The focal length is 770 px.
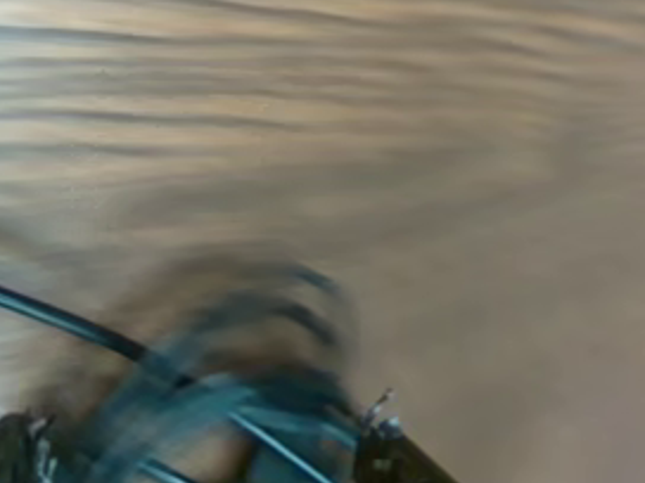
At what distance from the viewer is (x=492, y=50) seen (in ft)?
1.001

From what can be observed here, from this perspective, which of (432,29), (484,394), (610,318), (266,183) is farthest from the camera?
(610,318)

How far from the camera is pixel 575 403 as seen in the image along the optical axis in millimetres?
404

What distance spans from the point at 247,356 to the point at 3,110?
0.118 metres

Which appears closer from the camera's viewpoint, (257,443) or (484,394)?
(257,443)

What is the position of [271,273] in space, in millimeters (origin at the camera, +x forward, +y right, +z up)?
(261, -18, -11)

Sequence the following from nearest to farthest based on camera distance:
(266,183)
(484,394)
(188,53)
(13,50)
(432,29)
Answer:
(13,50)
(188,53)
(266,183)
(432,29)
(484,394)

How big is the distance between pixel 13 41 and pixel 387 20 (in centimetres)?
13.2

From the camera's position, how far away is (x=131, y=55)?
0.210 m

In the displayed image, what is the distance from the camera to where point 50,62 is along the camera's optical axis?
0.195 metres

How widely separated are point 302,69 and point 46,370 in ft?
0.403

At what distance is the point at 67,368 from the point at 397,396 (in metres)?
0.143

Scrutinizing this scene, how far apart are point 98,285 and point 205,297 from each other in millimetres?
38

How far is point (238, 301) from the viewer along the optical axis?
25.5 cm

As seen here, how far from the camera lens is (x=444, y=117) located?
0.973 feet

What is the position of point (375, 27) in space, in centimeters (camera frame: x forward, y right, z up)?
(26.5, 1.8, 7.4)

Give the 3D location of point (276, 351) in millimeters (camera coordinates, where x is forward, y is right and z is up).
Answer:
(271, -17, -38)

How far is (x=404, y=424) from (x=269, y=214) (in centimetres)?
11.9

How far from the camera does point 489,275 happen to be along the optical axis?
33.7 centimetres

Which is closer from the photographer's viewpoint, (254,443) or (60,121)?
(60,121)

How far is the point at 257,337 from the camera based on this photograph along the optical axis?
0.865 ft

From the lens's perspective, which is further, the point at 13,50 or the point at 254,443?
the point at 254,443

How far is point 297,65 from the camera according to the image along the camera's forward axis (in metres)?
0.247
